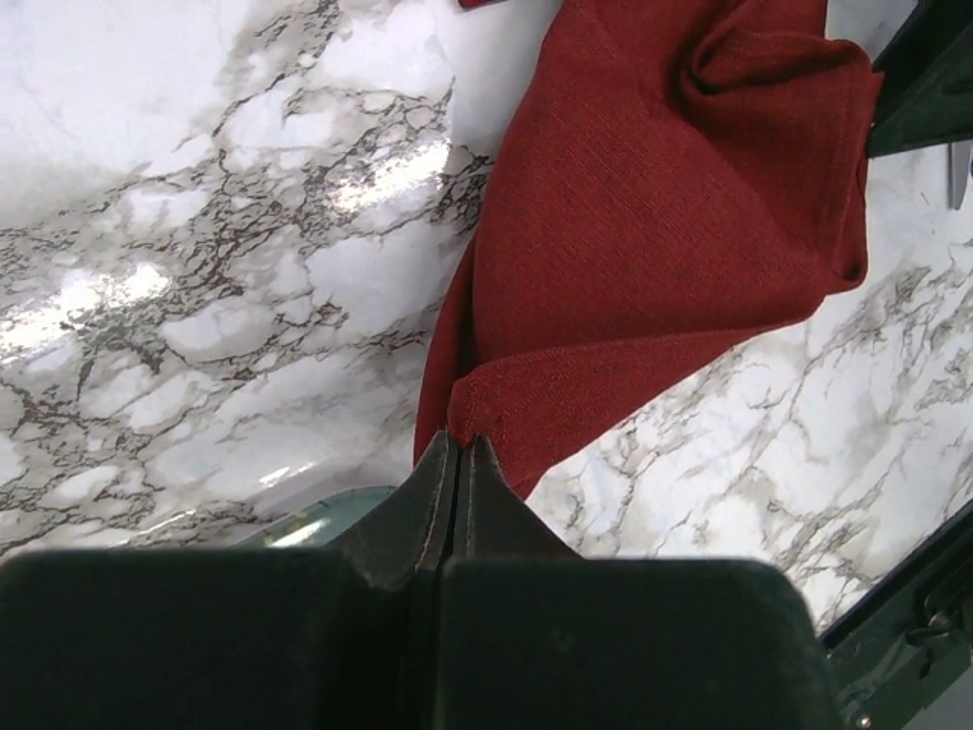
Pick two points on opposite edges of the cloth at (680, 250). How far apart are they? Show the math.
True size ≈ 16.0 cm
Endpoints: (490, 181), (819, 302)
Size in pixels = √((819 - 490)² + (302 - 181)²) = 351 px
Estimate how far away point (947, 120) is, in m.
0.277
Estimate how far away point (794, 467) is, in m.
0.383
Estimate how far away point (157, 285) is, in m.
0.219
